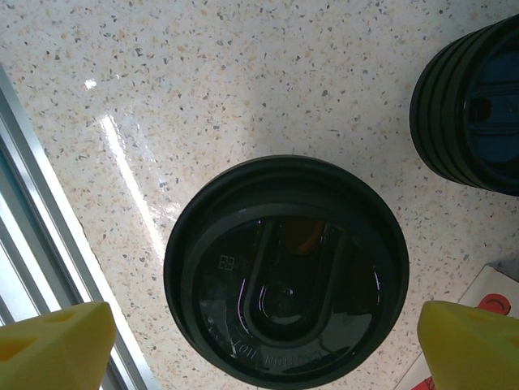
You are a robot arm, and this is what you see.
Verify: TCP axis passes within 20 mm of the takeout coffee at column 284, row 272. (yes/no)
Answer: Yes.
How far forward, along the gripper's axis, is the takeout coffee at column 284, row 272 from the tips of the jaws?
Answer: About 14 mm.
